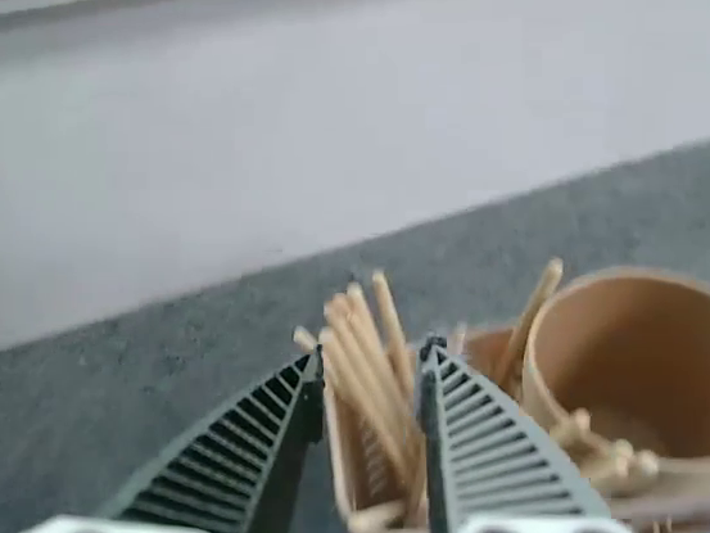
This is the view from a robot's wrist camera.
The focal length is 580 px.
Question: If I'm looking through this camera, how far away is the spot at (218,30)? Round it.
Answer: 0.33 m

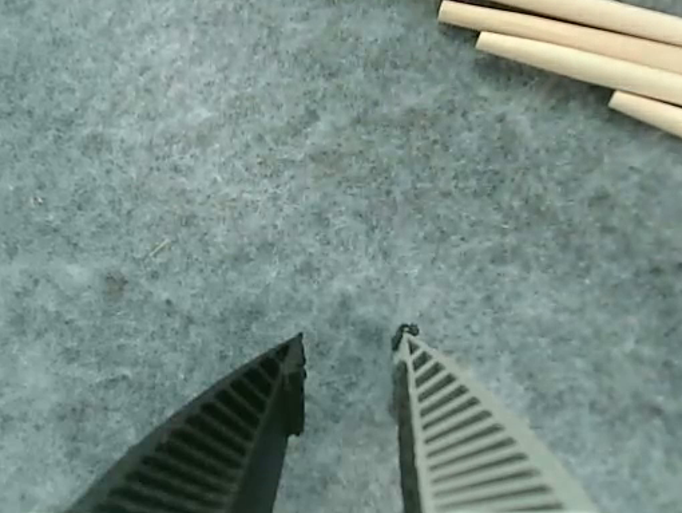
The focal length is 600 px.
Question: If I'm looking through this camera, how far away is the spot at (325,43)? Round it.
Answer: 0.14 m

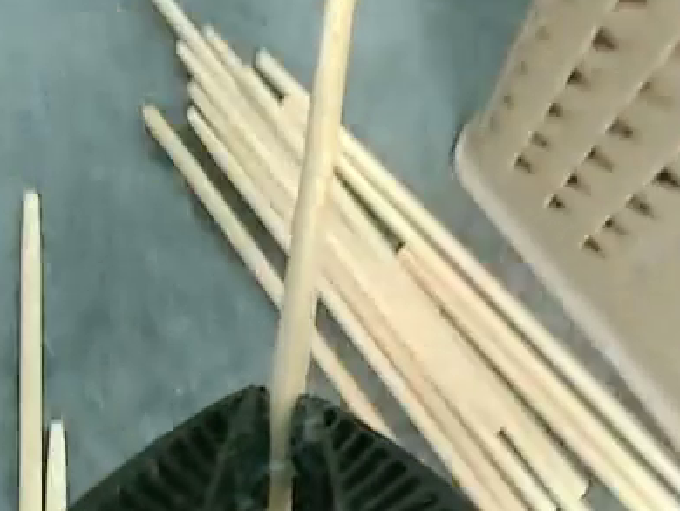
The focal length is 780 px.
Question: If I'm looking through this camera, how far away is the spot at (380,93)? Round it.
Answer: 0.27 m

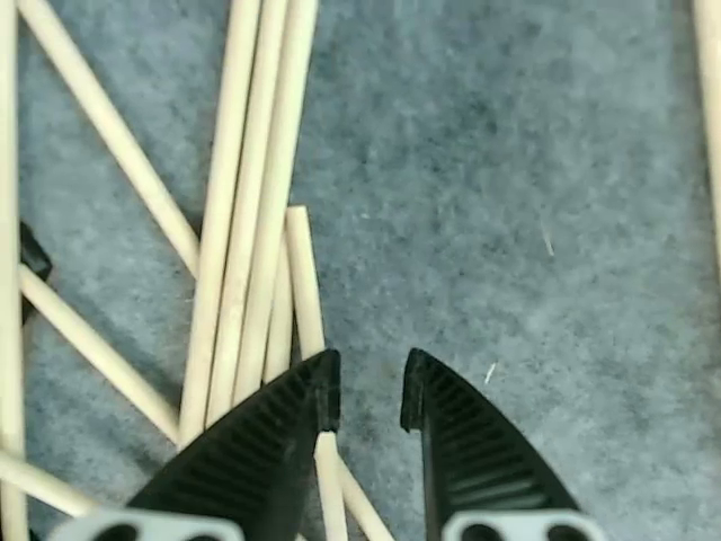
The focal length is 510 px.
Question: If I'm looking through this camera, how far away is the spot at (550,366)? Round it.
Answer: 0.13 m

